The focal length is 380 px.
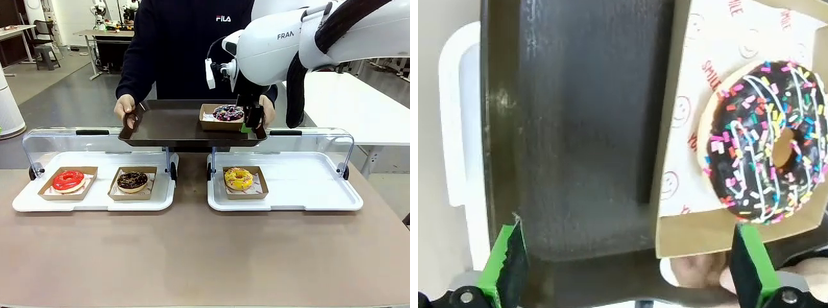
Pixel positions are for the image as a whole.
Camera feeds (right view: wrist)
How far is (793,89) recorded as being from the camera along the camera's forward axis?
185mm

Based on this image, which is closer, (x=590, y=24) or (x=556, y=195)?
(x=590, y=24)

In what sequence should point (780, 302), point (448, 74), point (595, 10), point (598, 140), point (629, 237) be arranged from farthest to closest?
1. point (448, 74)
2. point (629, 237)
3. point (598, 140)
4. point (595, 10)
5. point (780, 302)

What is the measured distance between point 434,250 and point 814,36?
0.427 meters

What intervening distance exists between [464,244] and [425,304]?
34.2 cm

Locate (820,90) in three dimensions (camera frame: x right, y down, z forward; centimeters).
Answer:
(11.1, -3.4, 19.0)

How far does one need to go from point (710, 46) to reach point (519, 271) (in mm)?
137

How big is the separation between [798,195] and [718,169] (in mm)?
54

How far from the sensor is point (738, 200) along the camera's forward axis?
186 millimetres

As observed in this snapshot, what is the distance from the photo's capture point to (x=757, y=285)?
0.356 ft

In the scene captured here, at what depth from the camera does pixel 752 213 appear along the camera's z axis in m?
0.192

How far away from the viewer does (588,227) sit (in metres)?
0.215

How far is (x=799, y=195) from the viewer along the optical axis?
196 millimetres

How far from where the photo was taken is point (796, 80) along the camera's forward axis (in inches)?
7.27

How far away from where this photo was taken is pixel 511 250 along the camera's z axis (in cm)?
12.8

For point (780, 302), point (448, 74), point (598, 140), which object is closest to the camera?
point (780, 302)

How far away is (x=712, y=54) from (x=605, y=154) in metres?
0.077

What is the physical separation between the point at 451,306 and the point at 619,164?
0.127m

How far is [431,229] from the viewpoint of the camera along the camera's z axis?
15.12 inches

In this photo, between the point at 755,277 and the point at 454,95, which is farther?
the point at 454,95

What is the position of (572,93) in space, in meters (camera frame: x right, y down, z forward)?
(-0.025, -0.030, 0.185)

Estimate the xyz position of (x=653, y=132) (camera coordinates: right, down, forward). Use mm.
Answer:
(17, -12, 206)

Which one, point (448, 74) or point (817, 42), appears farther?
point (448, 74)
